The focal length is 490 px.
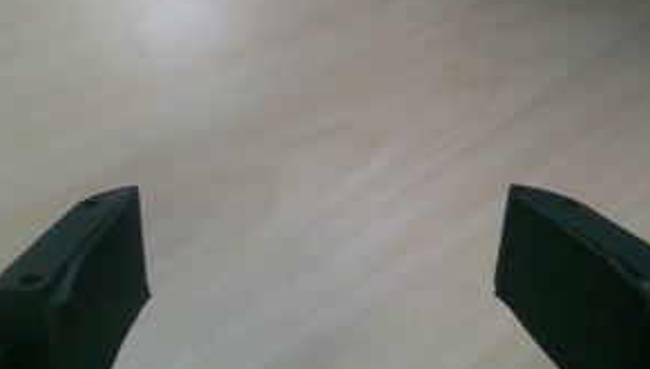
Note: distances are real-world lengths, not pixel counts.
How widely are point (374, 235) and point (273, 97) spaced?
0.09m

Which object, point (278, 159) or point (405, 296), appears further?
point (278, 159)

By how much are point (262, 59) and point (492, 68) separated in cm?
12.3

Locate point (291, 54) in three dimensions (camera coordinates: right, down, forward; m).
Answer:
(-0.018, -0.069, 0.258)

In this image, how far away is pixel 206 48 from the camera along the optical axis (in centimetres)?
25.3

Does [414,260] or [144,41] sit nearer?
[414,260]

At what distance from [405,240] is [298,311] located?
5.4cm

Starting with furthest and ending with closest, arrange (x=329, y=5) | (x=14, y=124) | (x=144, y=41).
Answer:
(x=329, y=5) > (x=144, y=41) > (x=14, y=124)

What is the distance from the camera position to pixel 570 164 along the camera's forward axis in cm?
23.9

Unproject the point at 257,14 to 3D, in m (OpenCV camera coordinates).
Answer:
(-0.039, -0.097, 0.274)

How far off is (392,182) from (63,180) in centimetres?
14.4

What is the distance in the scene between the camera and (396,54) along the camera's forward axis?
0.879 feet

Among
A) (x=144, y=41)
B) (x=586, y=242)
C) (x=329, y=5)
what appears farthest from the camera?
(x=329, y=5)

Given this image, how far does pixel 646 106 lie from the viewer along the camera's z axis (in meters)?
0.27

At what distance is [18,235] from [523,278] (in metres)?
0.18

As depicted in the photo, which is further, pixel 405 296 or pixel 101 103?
pixel 101 103

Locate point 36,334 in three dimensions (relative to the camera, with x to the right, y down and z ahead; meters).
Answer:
(-0.039, 0.020, 0.061)

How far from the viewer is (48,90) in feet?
0.74

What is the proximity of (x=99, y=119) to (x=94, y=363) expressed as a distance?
6.84 inches

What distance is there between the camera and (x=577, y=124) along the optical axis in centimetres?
25.4

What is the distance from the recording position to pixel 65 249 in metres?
0.07

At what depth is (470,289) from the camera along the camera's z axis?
0.644 ft

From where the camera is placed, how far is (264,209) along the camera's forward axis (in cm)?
20.4
